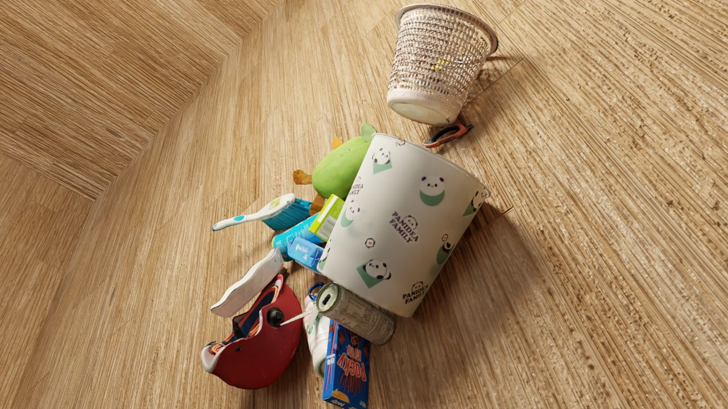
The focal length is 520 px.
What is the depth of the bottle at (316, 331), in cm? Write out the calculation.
Edge pixels: (307, 296), (322, 376)
Physical size parallel to the image plane ≈ 15.9 cm
Size in pixels = √((322 - 307)² + (376 - 296)²) = 81 px
Depth = focal length × physical size / size in pixels = 520 × 15.9 / 81 = 102.1 cm
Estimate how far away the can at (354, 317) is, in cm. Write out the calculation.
Edge pixels: (318, 293), (392, 335)
Physical size parallel to the image plane ≈ 14.6 cm
Size in pixels = √((392 - 318)² + (335 - 293)²) = 85 px
Depth = focal length × physical size / size in pixels = 520 × 14.6 / 85 = 89.3 cm
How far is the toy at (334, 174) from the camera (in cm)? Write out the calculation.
Edge pixels: (298, 185), (371, 125)
Physical size parallel to the image plane ≈ 22.4 cm
Size in pixels = √((371 - 298)² + (185 - 125)²) = 94 px
Depth = focal length × physical size / size in pixels = 520 × 22.4 / 94 = 123.9 cm
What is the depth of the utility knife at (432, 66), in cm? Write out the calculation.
Edge pixels: (404, 65), (462, 61)
Physical size parallel to the image plane ≈ 14.2 cm
Size in pixels = √((462 - 404)² + (65 - 61)²) = 58 px
Depth = focal length × physical size / size in pixels = 520 × 14.2 / 58 = 127.3 cm
